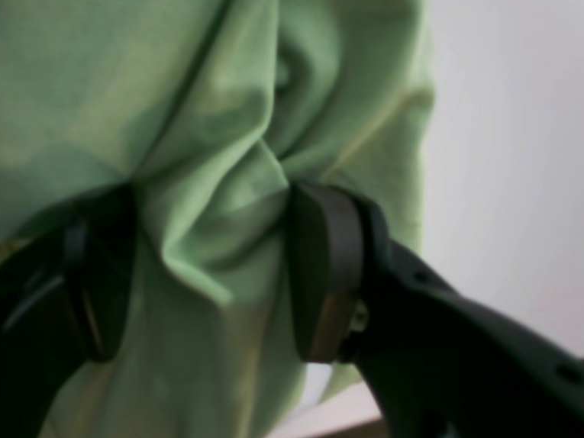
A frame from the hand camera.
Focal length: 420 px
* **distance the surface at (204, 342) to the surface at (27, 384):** 4.7 centimeters
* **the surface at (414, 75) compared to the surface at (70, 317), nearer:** The surface at (70, 317)
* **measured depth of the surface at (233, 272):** 10.6 centimeters
